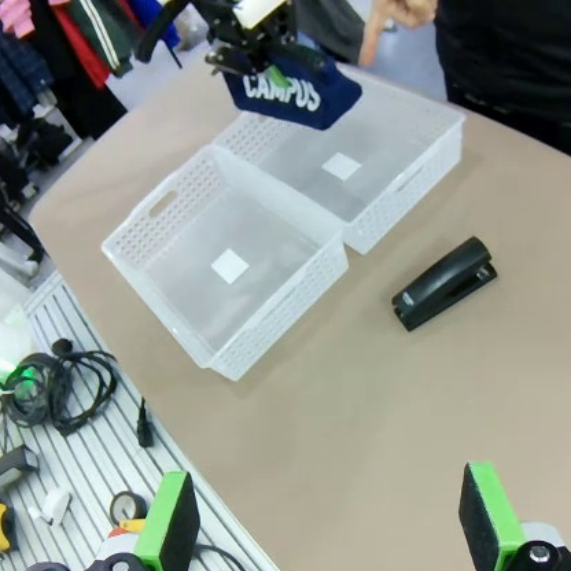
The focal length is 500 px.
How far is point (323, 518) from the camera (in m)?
0.470
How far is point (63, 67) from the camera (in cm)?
152.0
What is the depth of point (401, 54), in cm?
220.0
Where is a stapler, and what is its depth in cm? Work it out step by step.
Location: (445, 283)
Endpoints: (396, 313), (489, 253)
Span in the image = √((489 − 396)² + (313 − 253)²) = 111 px
Actual span ≈ 11.6 cm
Distance from the camera = focal length × actual span / span in the image = 500 × 11.6 / 111 = 52.3 cm
